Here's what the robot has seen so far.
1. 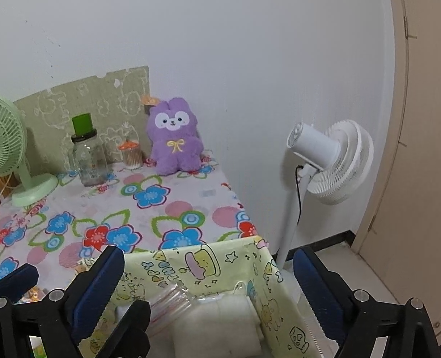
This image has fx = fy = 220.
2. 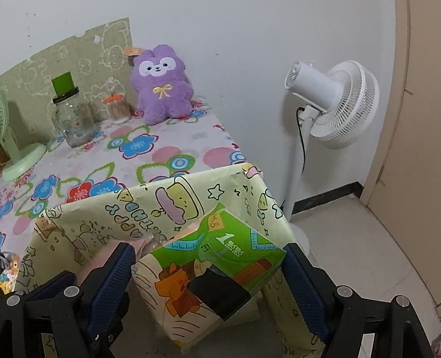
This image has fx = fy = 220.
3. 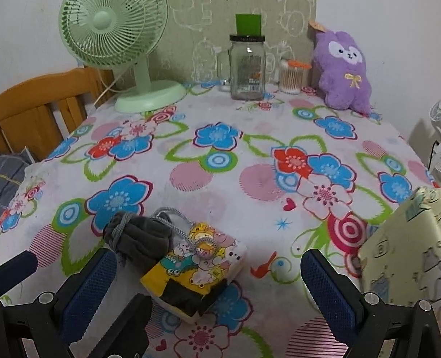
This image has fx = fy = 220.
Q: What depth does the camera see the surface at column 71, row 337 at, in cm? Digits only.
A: 5.5
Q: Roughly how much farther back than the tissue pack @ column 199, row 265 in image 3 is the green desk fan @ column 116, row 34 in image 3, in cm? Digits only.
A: 13.3
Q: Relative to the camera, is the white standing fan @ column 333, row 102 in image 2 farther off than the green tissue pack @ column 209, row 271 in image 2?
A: yep
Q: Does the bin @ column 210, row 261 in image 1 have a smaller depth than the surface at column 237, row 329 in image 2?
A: nope
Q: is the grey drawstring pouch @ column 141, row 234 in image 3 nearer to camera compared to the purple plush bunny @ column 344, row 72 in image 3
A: yep
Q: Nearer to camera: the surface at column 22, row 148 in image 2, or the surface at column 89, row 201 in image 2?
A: surface at column 89, row 201 in image 2
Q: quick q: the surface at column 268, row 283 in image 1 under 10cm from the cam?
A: nope
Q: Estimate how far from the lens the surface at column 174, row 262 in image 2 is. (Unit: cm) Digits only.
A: 10.8
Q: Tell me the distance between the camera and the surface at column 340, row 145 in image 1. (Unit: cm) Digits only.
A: 61.1
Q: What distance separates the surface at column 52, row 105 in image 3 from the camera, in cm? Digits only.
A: 58.6
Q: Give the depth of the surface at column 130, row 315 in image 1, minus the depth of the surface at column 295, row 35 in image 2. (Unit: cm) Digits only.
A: -49.8
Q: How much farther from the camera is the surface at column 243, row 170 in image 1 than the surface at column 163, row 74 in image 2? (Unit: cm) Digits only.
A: 31.8
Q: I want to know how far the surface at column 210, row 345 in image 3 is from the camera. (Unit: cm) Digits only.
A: 12.7
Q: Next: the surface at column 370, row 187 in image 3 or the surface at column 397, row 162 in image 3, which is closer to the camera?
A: surface at column 370, row 187 in image 3
